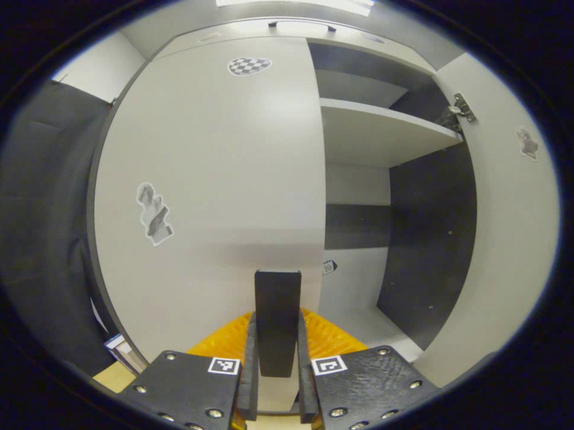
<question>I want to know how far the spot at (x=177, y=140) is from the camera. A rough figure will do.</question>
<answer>151 millimetres</answer>
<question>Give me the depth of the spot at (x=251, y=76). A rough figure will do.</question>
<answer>152 millimetres</answer>
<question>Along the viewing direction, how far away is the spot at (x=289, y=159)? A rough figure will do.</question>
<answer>158 millimetres</answer>
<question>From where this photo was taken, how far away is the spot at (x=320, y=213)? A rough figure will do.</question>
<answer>161 millimetres</answer>
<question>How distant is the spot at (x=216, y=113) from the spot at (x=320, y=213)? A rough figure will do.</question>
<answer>147 millimetres</answer>
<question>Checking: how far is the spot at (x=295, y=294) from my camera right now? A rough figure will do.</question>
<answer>115 millimetres</answer>
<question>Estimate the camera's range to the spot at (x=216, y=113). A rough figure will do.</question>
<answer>152 millimetres</answer>
